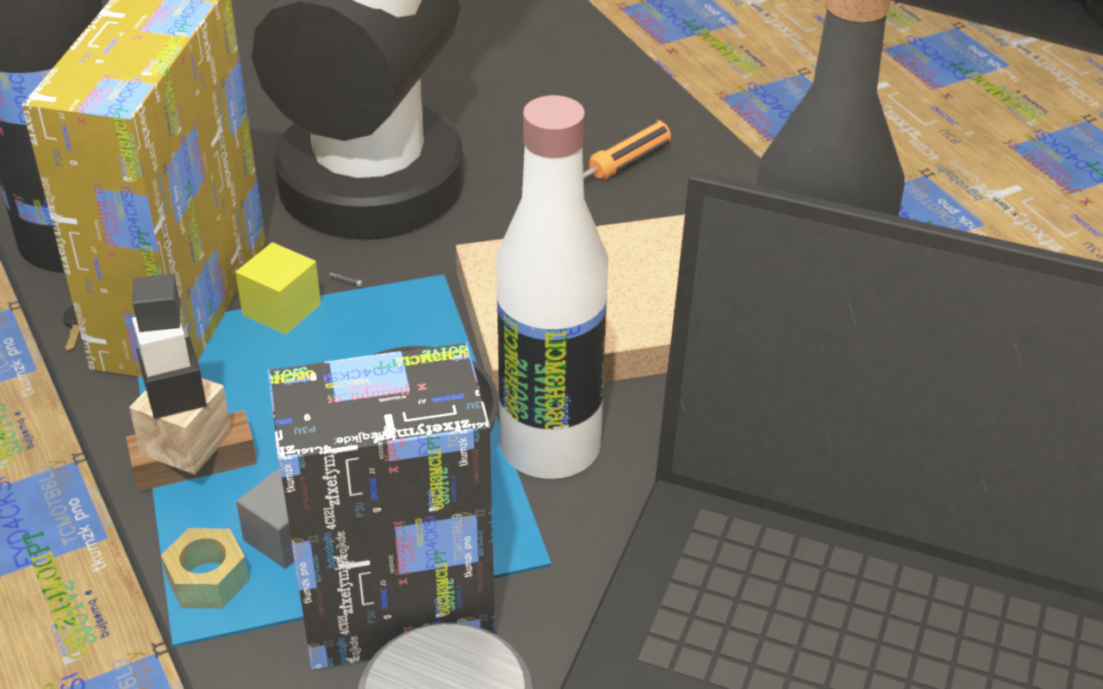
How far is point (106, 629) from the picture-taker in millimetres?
1605

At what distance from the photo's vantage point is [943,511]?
0.825 m

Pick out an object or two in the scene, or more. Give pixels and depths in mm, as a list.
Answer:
- nut (201, 553): 843 mm
- box (148, 168): 857 mm

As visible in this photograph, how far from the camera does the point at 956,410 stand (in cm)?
78.7

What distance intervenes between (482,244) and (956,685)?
42.2cm

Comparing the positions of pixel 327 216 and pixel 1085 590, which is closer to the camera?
pixel 1085 590

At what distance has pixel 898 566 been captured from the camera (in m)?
0.840

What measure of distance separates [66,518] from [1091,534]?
1.230m

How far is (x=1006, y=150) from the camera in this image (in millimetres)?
2267

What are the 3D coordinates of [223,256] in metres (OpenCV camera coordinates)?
(-0.208, -0.056, 0.988)

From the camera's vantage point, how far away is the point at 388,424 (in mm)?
710

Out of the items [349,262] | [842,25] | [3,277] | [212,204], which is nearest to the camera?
[842,25]

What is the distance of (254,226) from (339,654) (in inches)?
13.83

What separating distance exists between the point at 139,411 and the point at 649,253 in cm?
34.8

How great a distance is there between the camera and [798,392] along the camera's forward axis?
0.817m

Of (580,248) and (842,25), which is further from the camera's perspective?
(580,248)

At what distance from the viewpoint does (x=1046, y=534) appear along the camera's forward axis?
2.656 ft

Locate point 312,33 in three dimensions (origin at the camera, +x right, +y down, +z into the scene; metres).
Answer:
(-0.150, -0.196, 0.977)
